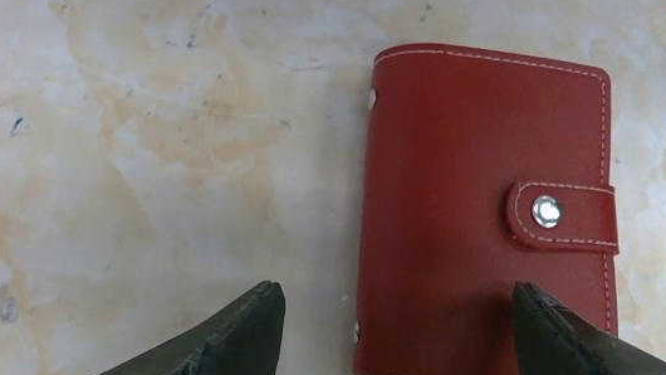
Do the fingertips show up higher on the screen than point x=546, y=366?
yes

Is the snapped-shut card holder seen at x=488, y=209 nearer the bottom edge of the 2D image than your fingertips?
no

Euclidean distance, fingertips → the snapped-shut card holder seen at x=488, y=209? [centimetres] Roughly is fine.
about 4 centimetres

